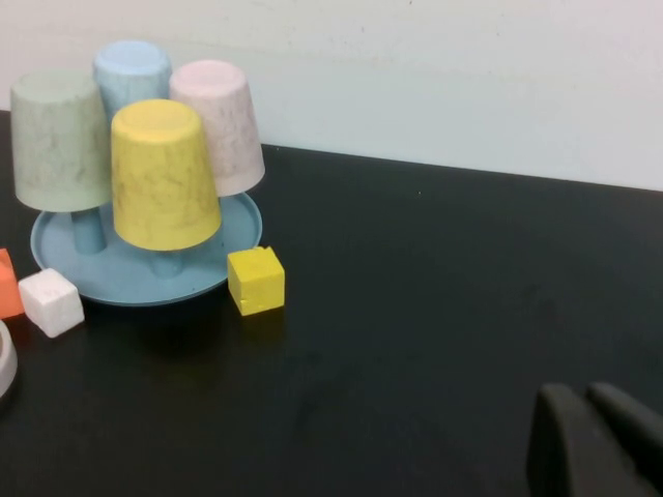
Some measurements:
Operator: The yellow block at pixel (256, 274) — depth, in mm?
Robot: 433 mm
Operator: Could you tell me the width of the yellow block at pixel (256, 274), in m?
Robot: 0.04 m
